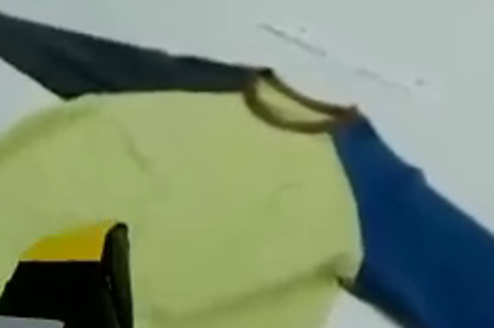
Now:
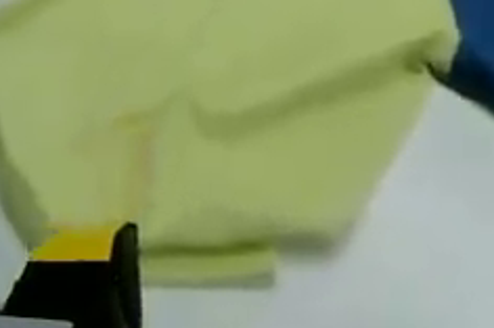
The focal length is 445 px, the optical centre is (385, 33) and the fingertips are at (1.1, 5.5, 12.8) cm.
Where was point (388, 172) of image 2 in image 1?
out of view
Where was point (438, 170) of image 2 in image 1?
out of view
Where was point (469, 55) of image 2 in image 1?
[372, 270]
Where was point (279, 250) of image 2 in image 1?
out of view
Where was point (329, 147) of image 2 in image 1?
out of view
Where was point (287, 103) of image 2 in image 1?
[219, 307]
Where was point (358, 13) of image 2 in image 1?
[279, 223]
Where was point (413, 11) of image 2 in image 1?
[324, 224]
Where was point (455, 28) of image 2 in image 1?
[360, 245]
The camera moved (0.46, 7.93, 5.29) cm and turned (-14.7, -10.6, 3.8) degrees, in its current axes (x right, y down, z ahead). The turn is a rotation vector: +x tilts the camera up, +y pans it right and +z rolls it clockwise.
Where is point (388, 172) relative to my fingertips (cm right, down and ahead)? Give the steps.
In image 1: out of view, so can't triangulate
Depth ~ 21.4 cm
Right of the camera ~ 0.2 cm
Down from the camera ~ 6.9 cm
From the fingertips = (right, down, depth) - fingertips = (0.2, 6.9, 21.4) - (1.1, 5.5, 12.8) = (-0.9, 1.4, 8.6) cm
Between the fingers? no
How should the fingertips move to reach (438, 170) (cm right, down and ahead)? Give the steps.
In image 1: out of view, so can't triangulate
Depth ~ 21.7 cm
Right of the camera ~ 2.7 cm
Down from the camera ~ 7.0 cm
From the fingertips = (right, down, depth) - fingertips = (2.7, 7.0, 21.7) - (1.1, 5.5, 12.8) = (1.6, 1.5, 8.9) cm
Between the fingers? no
